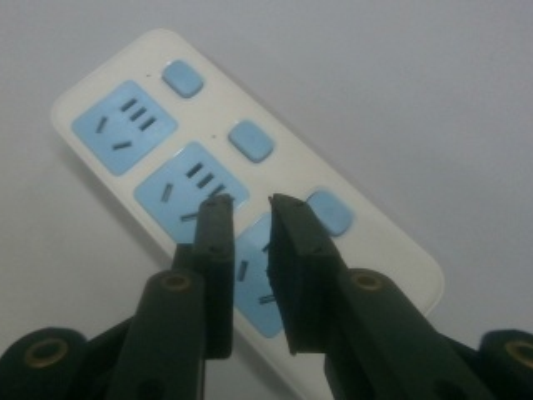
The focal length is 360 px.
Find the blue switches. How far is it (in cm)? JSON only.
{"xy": [250, 140], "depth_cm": 14.7}
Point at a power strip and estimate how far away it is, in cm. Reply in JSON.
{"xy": [200, 167], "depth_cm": 14.6}
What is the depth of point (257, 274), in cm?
13.3
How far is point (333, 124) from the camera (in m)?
0.184
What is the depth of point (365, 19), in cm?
20.3
